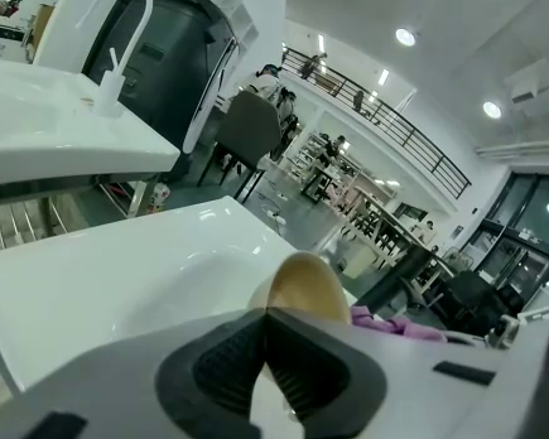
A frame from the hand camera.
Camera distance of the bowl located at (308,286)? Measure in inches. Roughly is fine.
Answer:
7 inches
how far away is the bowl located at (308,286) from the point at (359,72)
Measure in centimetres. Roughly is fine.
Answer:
641 centimetres
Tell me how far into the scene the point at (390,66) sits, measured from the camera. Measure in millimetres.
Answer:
3921 millimetres
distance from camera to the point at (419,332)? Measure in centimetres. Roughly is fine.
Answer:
15 centimetres
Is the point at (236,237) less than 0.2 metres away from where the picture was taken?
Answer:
no
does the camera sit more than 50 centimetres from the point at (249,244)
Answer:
no
